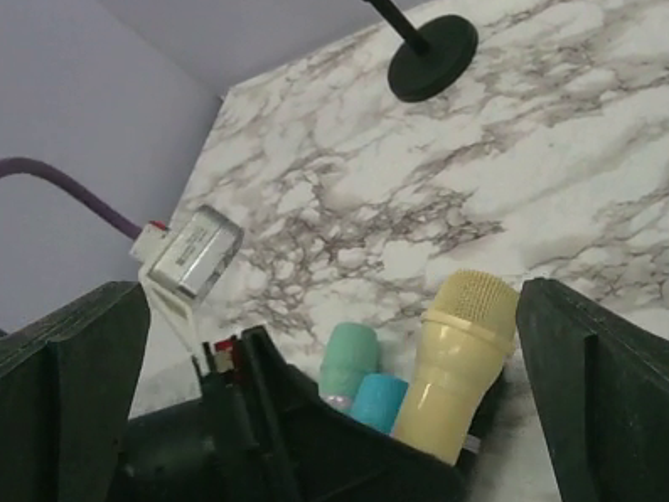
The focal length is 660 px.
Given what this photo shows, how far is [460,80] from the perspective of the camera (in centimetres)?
65.6

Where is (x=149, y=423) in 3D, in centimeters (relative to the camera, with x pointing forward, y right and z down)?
(29.2, -8.0, 7.4)

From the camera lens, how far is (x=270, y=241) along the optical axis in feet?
2.44

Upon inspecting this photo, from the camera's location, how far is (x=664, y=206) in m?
0.44

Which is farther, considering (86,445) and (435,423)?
(435,423)

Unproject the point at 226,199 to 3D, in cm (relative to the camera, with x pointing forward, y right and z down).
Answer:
(86.0, -13.9, -6.7)

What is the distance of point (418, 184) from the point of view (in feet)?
2.05

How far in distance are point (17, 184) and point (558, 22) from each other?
670 millimetres

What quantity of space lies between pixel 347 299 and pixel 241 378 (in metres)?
0.33

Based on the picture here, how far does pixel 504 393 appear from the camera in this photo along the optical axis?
1.503 ft

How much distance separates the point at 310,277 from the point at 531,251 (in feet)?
0.79

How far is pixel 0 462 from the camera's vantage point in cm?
9.1

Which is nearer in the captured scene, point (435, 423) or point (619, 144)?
point (435, 423)

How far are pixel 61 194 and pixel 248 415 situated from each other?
697mm

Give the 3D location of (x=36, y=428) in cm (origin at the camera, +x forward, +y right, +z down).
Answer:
(10.1, -4.4, 2.6)

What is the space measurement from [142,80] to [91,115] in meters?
0.10

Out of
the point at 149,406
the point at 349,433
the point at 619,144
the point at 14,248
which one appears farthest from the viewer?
the point at 14,248

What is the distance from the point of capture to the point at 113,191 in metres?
0.93

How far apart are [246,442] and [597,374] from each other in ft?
0.66

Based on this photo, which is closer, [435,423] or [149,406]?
[435,423]

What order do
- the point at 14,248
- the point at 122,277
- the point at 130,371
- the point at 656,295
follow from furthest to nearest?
the point at 122,277, the point at 14,248, the point at 656,295, the point at 130,371

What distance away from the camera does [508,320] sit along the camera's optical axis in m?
0.36

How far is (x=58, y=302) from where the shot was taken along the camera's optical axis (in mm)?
865
